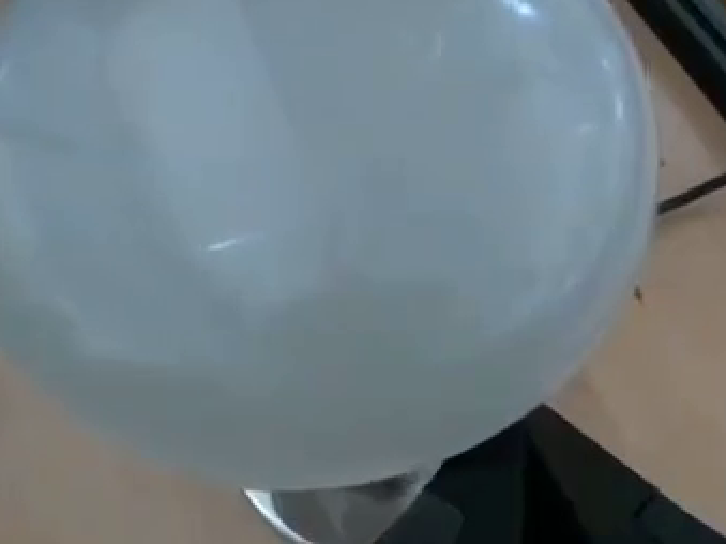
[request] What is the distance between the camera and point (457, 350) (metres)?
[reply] ~0.081 m
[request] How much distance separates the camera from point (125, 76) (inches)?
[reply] ~3.8 in
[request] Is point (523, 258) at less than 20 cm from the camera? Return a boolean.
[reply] true
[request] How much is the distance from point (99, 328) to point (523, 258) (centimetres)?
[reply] ~5.1 cm
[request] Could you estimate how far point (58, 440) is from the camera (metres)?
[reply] ~0.261 m
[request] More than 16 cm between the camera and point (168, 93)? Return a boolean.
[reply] false
